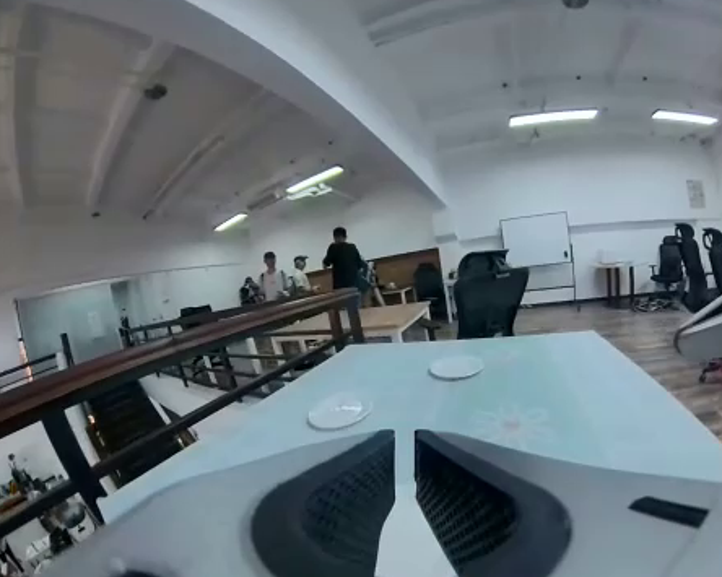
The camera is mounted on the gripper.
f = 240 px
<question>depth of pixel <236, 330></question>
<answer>0.748 m.</answer>
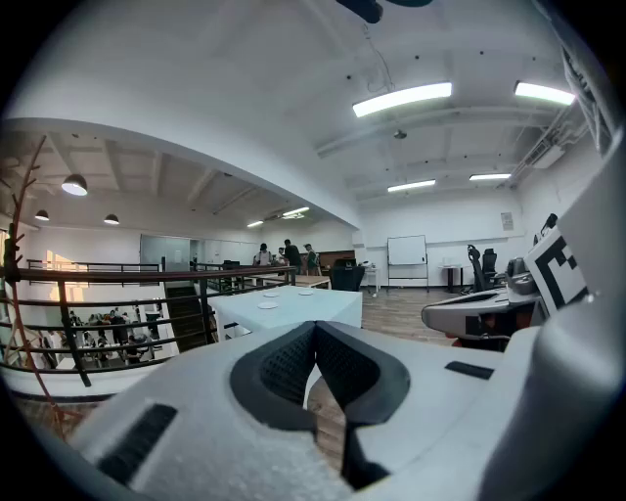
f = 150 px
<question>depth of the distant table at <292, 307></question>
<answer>0.983 m.</answer>
